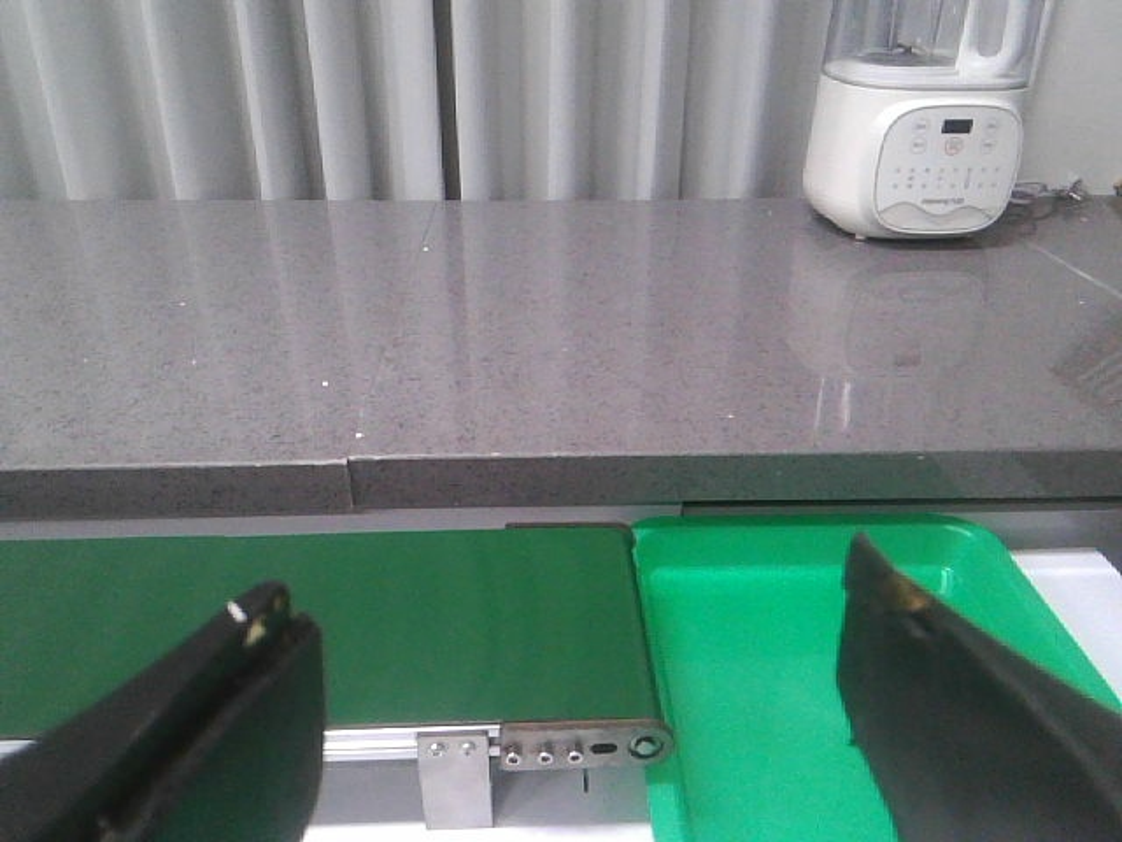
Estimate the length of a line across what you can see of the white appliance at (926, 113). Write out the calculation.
Physical size: about 21.2 cm
Opposite edges: (817, 95), (1021, 129)
Size in the image = sqrt((1021 - 817)^2 + (129 - 95)^2) = 207 px
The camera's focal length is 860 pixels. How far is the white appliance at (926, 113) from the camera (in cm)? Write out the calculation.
Depth = focal length * physical size / size in the image = 860 * 21.2 / 207 = 88.1 cm
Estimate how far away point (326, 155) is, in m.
1.104
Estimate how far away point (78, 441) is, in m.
0.587
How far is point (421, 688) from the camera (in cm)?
43.1
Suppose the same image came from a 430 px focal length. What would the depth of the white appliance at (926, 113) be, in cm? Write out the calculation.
Depth = focal length * physical size / size in the image = 430 * 21.2 / 207 = 44.0 cm
